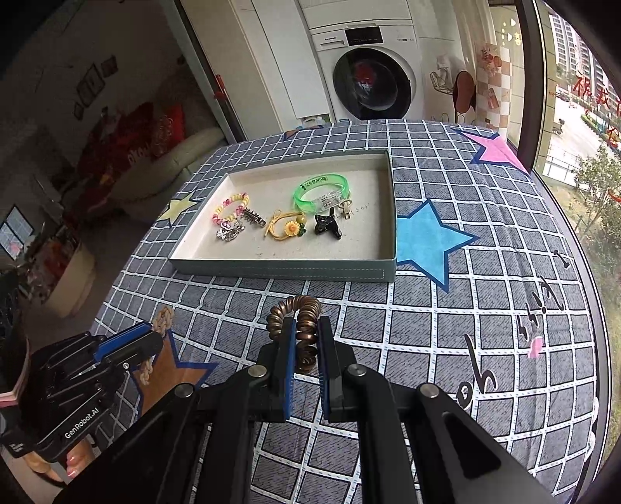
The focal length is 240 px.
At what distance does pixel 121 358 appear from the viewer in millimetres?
122

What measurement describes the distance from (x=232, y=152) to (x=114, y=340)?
0.567 metres

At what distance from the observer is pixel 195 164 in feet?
3.749

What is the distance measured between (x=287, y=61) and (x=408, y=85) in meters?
0.744

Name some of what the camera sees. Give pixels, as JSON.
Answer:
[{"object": "coil", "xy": [295, 314]}]

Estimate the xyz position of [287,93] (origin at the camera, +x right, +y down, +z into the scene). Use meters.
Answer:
(-0.108, -1.115, 1.259)

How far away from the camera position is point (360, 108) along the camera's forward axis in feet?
3.854

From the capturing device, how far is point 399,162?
0.340 metres

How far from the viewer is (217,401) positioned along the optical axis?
0.206 feet

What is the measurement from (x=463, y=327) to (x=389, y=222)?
0.146 metres

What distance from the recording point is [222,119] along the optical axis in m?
1.191

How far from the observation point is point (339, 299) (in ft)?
0.751

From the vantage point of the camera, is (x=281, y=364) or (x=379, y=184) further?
(x=379, y=184)

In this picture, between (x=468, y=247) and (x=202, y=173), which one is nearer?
(x=468, y=247)

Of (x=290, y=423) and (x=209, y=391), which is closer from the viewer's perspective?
(x=209, y=391)

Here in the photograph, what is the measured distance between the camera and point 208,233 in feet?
1.181

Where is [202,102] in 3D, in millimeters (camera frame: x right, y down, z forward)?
(-700, -1115, 1252)

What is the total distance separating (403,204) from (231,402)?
0.293 metres
